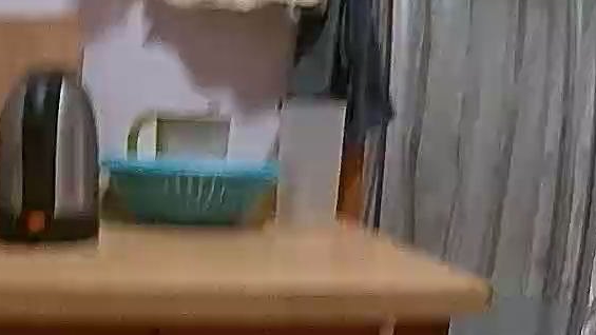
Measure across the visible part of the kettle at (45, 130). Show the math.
Physical size ≈ 21.6 cm
Opposite edges: (45, 70), (45, 241)
Size in the image = 241 − 70 = 171 px
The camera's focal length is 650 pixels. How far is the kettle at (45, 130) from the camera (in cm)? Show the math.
Depth = focal length × physical size ÷ size in the image = 650 × 21.6 ÷ 171 = 82.1 cm
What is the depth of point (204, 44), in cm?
120.2
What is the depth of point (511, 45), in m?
1.602
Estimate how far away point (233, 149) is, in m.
1.249
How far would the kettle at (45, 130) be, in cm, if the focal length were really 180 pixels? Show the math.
Depth = focal length × physical size ÷ size in the image = 180 × 21.6 ÷ 171 = 22.7 cm
